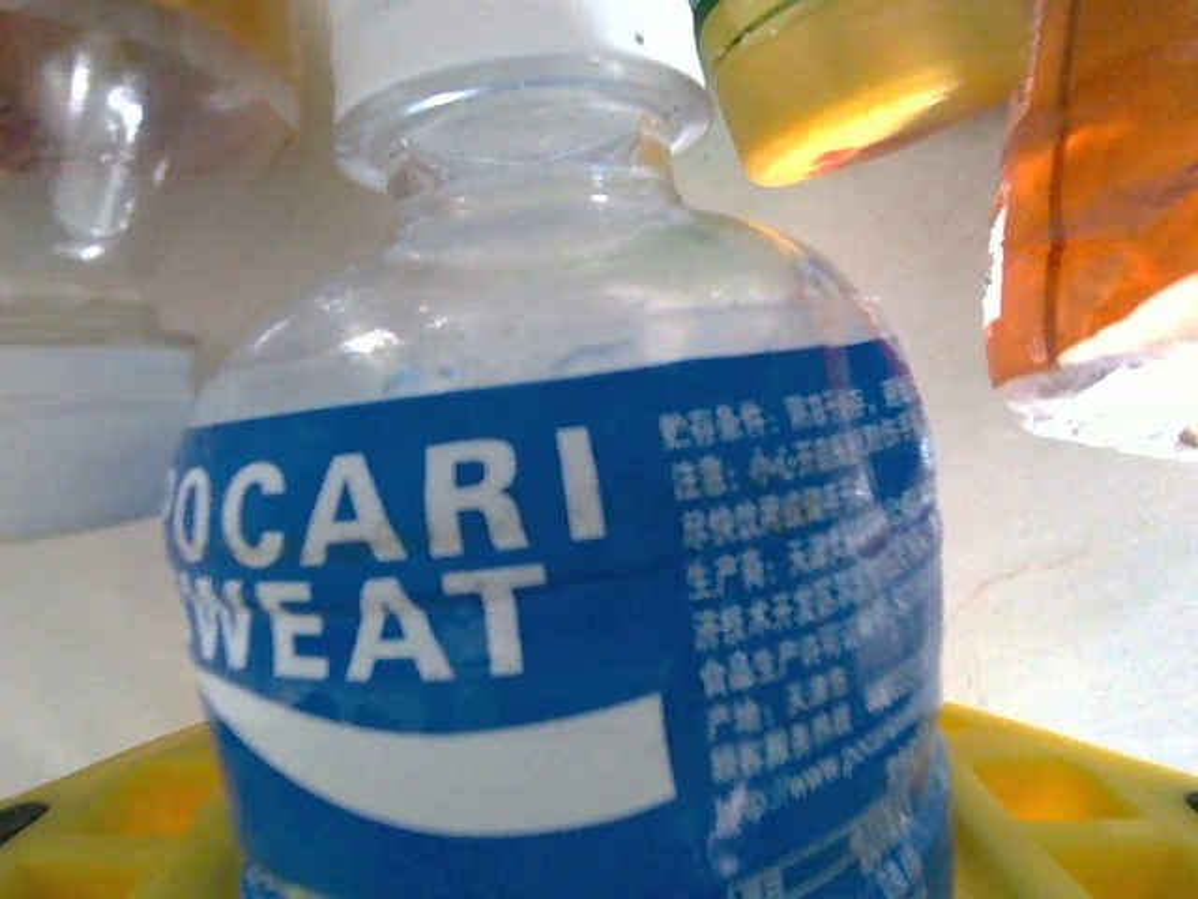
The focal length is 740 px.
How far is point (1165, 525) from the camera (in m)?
0.126
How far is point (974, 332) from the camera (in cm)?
11.8
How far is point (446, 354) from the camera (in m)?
0.054
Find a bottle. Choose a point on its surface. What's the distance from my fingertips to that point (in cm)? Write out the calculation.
Where the fingertips would meet: pixel (612, 722), depth ≈ 9.4 cm
Bottle: pixel (562, 562), depth ≈ 5.0 cm
Forward = object depth − fingertip depth = 5.0 − 9.4 = -4.4 cm
Right of the fingertips ≈ -0.4 cm
Down from the fingertips ≈ -2.7 cm
Straight-line distance = √(forward² + right² + down²) = √((-4.4)² + (-0.4)² + (-2.7)²) = 5.2 cm
